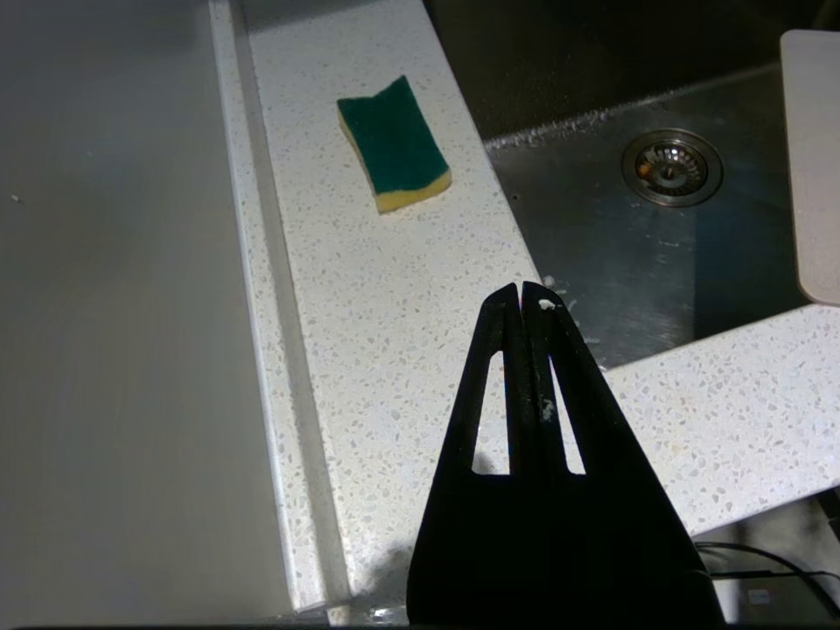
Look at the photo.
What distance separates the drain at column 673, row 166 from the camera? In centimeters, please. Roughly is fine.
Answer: About 67 cm.
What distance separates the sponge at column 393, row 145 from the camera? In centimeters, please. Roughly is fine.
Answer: About 39 cm.
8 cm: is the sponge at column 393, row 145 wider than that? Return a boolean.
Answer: False
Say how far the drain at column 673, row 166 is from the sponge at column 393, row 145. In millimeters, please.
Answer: About 407 mm.
